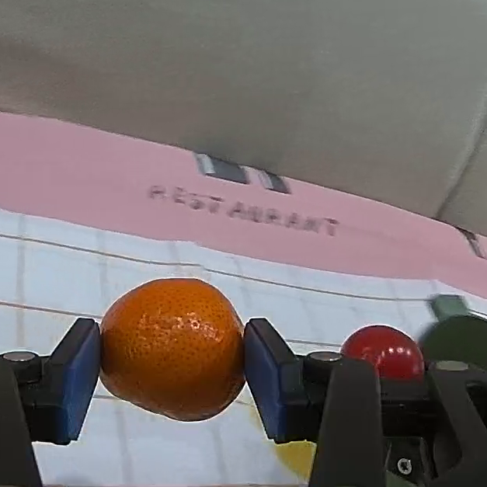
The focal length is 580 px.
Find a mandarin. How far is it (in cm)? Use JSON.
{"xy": [172, 336], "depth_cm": 14.2}
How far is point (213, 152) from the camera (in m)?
0.491
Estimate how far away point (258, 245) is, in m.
0.416
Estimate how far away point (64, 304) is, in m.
0.304
